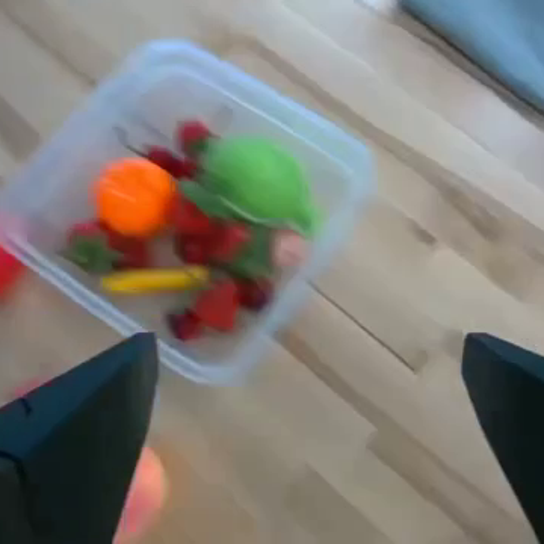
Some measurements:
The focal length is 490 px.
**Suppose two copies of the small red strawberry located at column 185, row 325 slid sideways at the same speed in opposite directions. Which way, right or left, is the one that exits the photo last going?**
right

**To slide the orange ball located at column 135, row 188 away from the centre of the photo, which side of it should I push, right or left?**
right

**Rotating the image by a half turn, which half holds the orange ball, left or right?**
right

